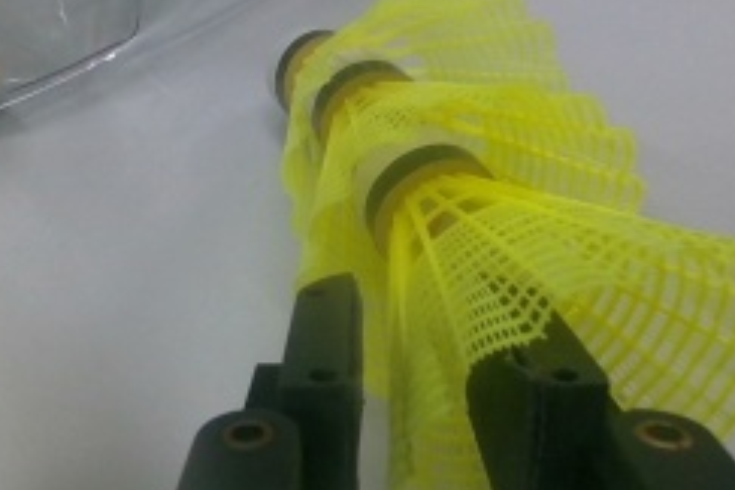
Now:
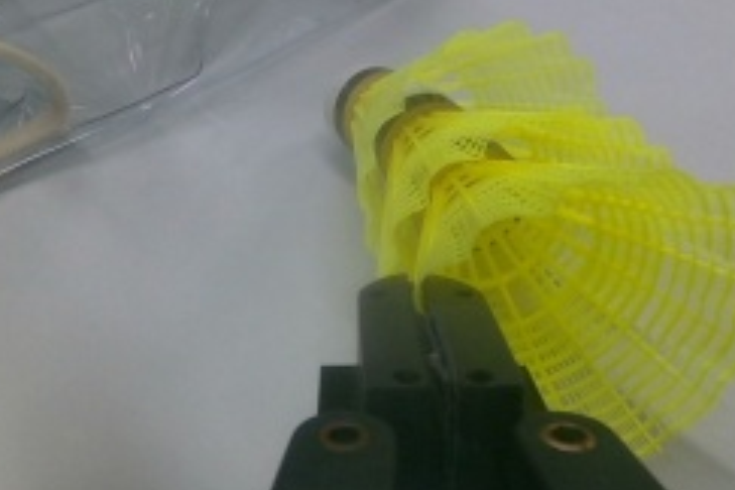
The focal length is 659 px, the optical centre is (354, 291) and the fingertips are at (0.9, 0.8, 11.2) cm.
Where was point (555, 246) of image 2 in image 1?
[505, 241]
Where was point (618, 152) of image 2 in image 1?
[578, 134]
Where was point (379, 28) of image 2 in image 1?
out of view
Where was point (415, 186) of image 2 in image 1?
[343, 168]
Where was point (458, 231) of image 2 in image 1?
[392, 220]
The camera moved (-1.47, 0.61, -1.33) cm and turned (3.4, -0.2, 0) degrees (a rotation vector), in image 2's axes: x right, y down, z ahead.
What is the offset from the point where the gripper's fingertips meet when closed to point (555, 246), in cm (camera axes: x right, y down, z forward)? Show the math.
In image 1: (505, 241)
Lens distortion: small
With the camera's turn undone = (505, 241) rotated by (-3.4, 0.2, 0) degrees = (507, 280)
Disparity in x = 507 - 555 = -48 px
Pixels from centre = 507 - 354 = 153 px
Depth = (focal length · move right - pixels from centre · move ahead) / disparity = (659 · (-1.47) - 153 · (-1.33)) / (-48) = (-968.73 - (-203.49)) / (-48) = -765.24 / (-48) = 15.9 cm
Right of the camera = (x - centre x) · depth / focal length = (555 - 354) · 15.9 / 659 = 4.8 cm
Down from the camera = (y - centre y) · depth / focal length = (246 - 291) · 15.9 / 659 = -1.1 cm
Offset = (right, down, depth) - fingertips = (4.8, -1.1, 15.9) - (0.9, 0.8, 11.2) = (3.9, -1.9, 4.7) cm
Would closing now pinch that exact spot? no
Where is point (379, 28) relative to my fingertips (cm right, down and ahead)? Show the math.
In image 1: out of view, so can't triangulate
Depth by eye ≈ 25.4 cm
Right of the camera = (x - centre x) · depth / focal length = (379 - 354) · 25.4 / 659 = 1.0 cm
Down from the camera = (y - centre y) · depth / focal length = (28 - 291) · 25.4 / 659 = -10.1 cm
Offset = (right, down, depth) - fingertips = (1.0, -10.1, 25.4) - (0.9, 0.8, 11.2) = (0.1, -10.9, 14.2) cm
Would closing now pinch that exact spot? no
